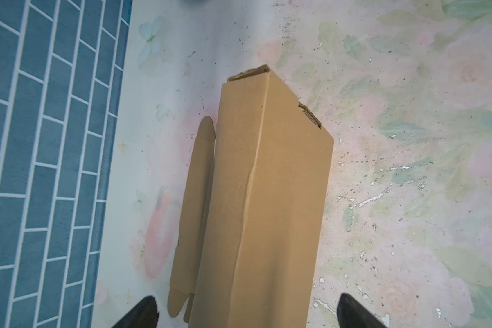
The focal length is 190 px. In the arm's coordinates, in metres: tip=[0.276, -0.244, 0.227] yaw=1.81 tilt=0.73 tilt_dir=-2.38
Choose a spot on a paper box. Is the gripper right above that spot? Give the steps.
Paper box: pixel (260, 211)
Where the gripper would land: (289, 261)
Gap right in the image ≈ -0.011 m
Gap up in the image ≈ 0.044 m
Image right, in the arm's axes = (cos(yaw), sin(yaw)) = (cos(1.81), sin(1.81)) = (-0.237, 0.972)
Image up, in the arm's axes = (-sin(yaw), cos(yaw)) = (-0.972, -0.237)
Move = gap right × image right + gap up × image up = -0.011 × (-0.237, 0.972) + 0.044 × (-0.972, -0.237) = (-0.040, -0.021) m
New position = tip + move = (0.276, -0.244) + (-0.040, -0.021) = (0.236, -0.265) m
Length of the move = √((-0.040)² + (-0.021)²) = 0.045 m
Lined up (within 0.02 m)? 0.045 ≥ 0.02, so no
